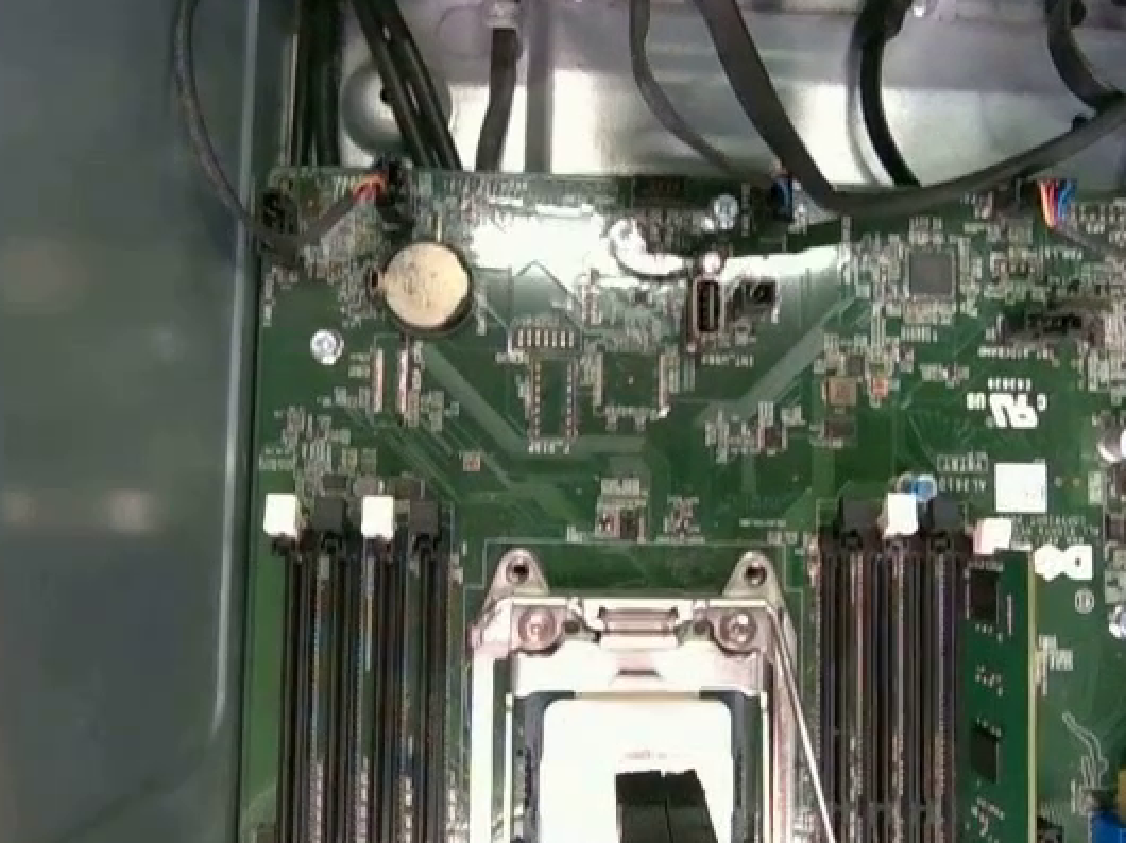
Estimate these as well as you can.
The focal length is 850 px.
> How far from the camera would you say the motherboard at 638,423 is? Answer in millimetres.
about 202 mm
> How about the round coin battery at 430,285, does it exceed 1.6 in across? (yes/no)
no
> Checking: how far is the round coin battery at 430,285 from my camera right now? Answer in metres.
about 0.195 m
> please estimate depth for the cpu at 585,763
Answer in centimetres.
about 18.8 cm
